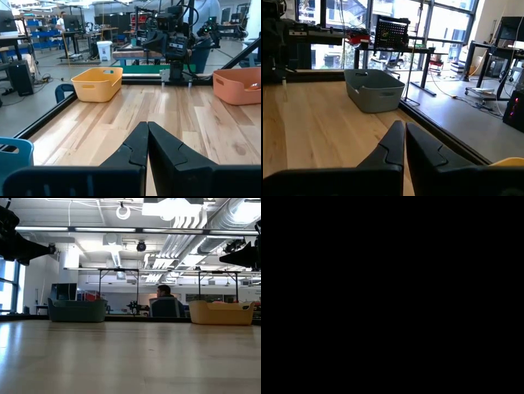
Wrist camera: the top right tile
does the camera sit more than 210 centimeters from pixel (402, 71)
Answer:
Yes
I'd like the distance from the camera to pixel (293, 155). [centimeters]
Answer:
32.9 centimeters
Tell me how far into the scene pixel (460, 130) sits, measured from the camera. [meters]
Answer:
2.358 meters
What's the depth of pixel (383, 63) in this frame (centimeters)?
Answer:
390.2 centimeters
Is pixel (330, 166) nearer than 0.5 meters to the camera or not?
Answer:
Yes
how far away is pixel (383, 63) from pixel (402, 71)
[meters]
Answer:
0.502 meters
